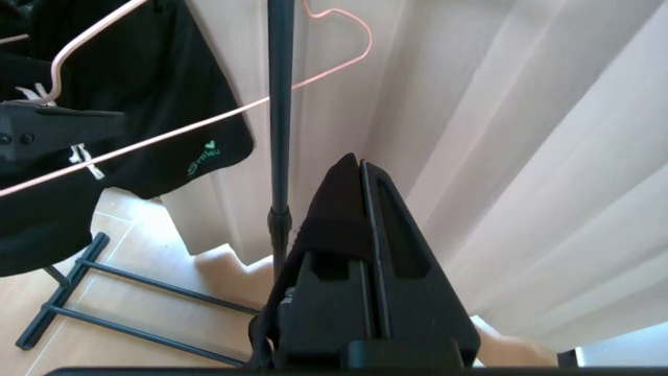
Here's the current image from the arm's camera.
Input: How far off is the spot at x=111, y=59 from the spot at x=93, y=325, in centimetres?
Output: 105.0
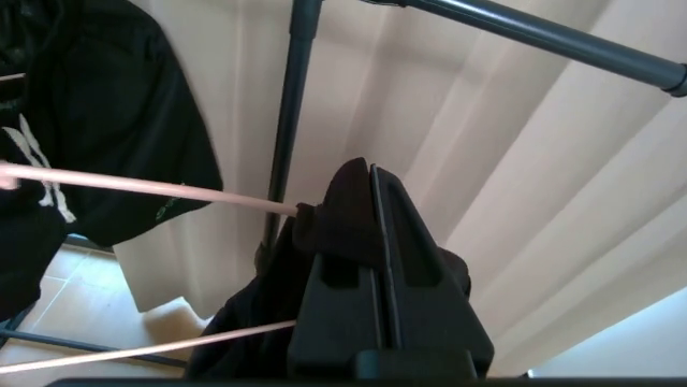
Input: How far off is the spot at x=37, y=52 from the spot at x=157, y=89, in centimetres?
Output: 14.5
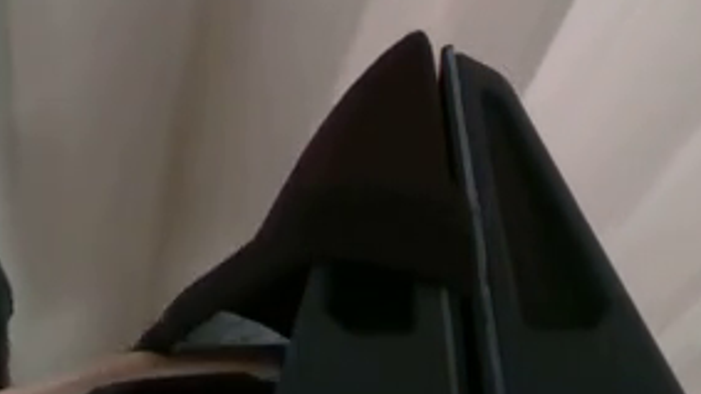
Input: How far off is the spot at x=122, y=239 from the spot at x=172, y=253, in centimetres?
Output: 6.9
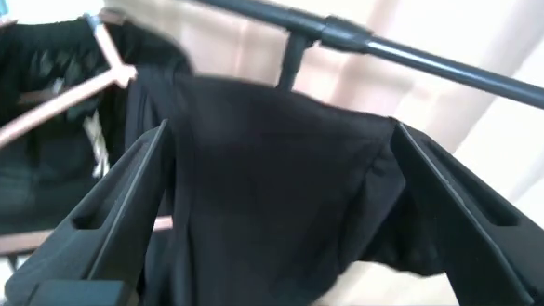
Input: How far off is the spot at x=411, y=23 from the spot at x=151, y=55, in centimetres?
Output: 47.0
